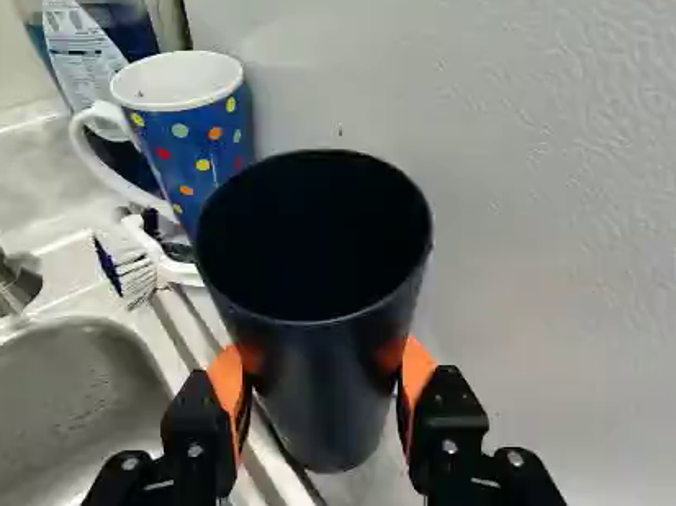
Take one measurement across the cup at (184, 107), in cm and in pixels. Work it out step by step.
Actual size ≈ 13.8 cm
Edge pixels: (121, 192), (225, 55)
Size in pixels = √((225 − 121)² + (192 − 55)²) = 172 px
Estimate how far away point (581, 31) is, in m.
0.108
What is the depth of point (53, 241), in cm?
36.9
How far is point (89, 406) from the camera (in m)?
0.367
